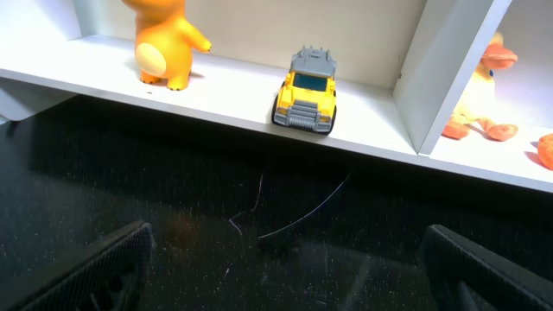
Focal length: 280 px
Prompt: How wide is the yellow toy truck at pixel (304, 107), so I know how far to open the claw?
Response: 5.2 cm

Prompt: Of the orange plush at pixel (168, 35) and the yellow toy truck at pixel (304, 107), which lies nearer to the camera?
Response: the yellow toy truck

